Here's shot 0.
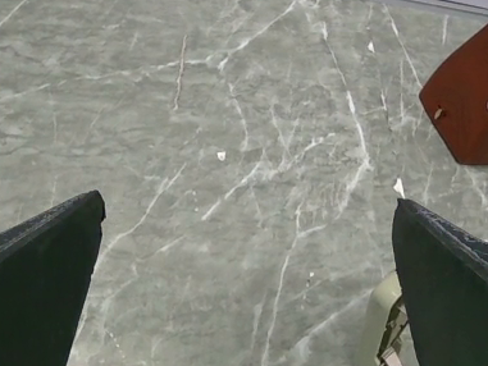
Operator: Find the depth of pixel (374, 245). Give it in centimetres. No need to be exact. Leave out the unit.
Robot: 45
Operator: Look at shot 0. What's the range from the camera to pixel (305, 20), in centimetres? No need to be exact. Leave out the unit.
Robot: 59
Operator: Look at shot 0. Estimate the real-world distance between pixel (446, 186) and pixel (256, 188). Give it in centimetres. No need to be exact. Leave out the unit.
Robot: 20
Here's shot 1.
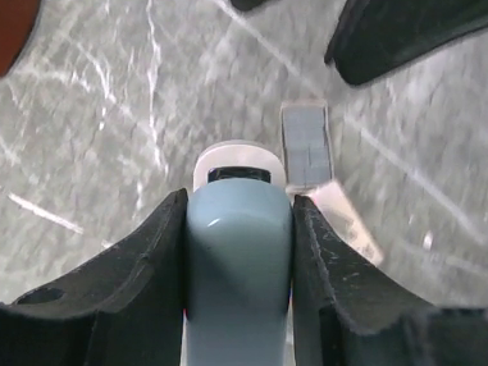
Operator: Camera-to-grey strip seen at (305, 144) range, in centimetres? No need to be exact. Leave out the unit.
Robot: 31
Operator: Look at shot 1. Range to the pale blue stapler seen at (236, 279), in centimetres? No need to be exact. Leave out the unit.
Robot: 13
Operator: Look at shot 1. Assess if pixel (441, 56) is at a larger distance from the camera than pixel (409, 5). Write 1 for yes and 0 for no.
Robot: 1
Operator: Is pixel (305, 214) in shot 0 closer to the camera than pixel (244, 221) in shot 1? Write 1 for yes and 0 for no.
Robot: 0
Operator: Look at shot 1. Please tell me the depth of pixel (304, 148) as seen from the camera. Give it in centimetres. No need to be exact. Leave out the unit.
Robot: 31
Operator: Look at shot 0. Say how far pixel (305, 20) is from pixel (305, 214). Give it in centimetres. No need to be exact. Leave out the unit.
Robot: 26
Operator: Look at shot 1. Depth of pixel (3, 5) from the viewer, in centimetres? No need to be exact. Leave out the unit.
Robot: 36
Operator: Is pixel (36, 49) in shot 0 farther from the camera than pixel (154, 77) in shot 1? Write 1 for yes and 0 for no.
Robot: 1
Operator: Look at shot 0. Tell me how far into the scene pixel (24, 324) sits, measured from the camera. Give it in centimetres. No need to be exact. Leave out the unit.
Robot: 11
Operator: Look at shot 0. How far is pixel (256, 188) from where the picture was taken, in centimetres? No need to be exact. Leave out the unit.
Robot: 46
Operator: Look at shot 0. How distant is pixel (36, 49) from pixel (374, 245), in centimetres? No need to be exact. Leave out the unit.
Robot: 37
